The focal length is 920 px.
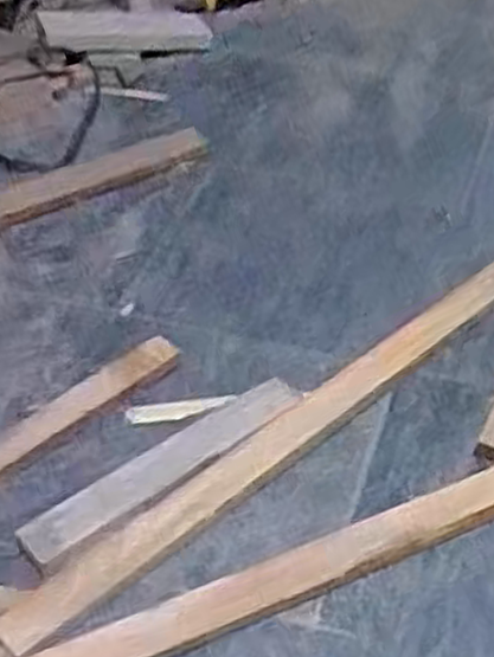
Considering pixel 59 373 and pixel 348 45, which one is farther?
pixel 348 45

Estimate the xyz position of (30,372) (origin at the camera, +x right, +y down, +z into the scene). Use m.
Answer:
(-0.212, 0.044, 0.907)

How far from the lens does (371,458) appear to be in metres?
0.793

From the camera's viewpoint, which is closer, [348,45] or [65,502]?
[65,502]

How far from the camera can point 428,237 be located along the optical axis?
1.053 m

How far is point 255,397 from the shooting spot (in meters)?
0.844

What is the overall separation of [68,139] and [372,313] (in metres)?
0.565

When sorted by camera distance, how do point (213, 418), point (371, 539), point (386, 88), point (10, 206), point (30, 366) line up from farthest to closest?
point (386, 88), point (10, 206), point (30, 366), point (213, 418), point (371, 539)

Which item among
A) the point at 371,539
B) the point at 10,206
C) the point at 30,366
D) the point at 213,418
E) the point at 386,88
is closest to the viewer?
the point at 371,539

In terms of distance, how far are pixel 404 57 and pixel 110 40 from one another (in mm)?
427

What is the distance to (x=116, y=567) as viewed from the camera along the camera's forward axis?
0.691 meters

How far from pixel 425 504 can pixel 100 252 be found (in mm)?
496

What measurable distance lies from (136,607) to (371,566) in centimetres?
18.3

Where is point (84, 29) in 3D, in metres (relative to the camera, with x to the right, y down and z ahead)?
(-0.225, -0.414, 1.349)

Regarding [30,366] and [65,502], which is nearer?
[65,502]

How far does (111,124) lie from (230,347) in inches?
20.57

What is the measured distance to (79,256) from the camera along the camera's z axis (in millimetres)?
1044

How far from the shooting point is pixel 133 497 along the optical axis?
2.480 feet

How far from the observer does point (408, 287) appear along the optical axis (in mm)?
988

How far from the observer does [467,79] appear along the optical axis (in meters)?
1.323

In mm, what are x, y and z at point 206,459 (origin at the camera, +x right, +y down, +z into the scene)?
(-34, 112, 774)

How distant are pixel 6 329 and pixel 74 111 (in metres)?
0.482

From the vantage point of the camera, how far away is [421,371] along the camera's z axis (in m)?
0.866
